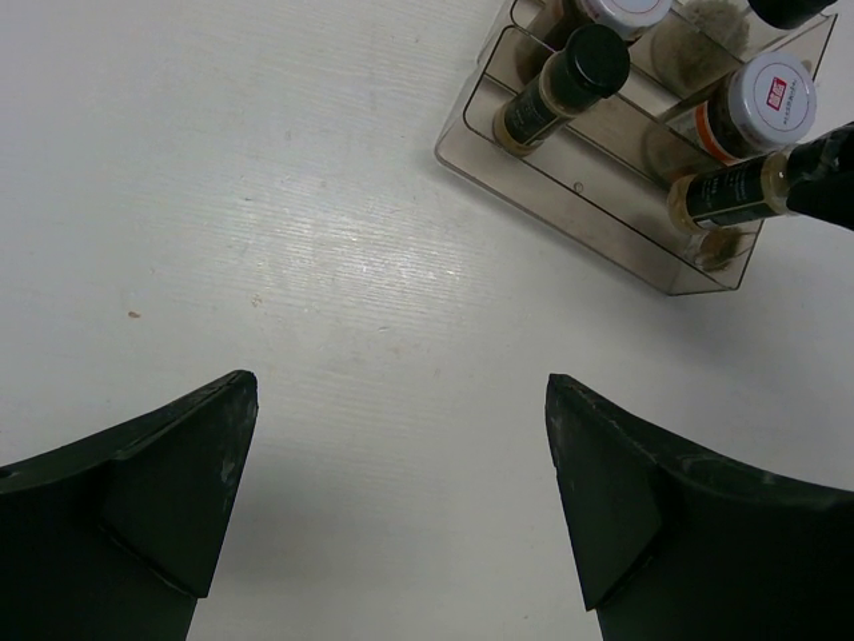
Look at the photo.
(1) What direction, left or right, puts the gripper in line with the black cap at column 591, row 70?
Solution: right
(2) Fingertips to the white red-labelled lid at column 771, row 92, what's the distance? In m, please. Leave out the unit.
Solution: 0.342
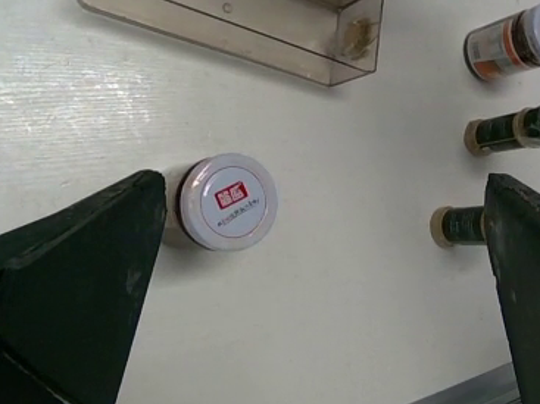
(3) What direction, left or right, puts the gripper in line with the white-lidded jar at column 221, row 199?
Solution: left
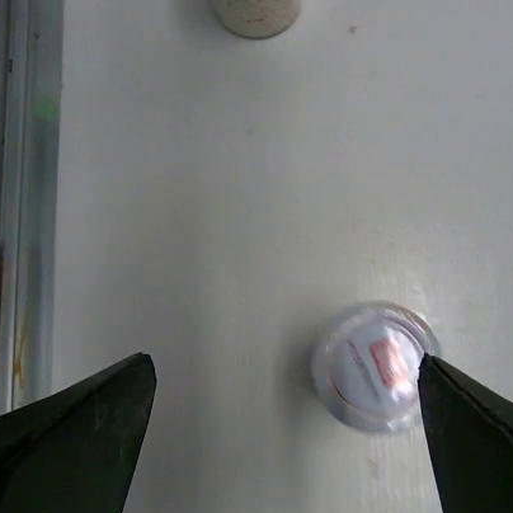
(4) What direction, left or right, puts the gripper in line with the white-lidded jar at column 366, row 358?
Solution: right
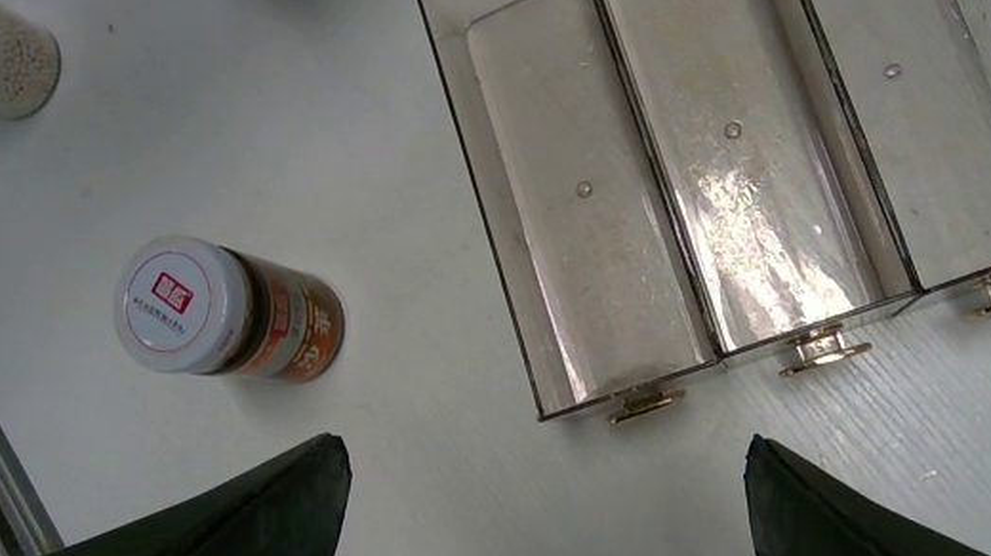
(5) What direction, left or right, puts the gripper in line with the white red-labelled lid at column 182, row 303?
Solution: left
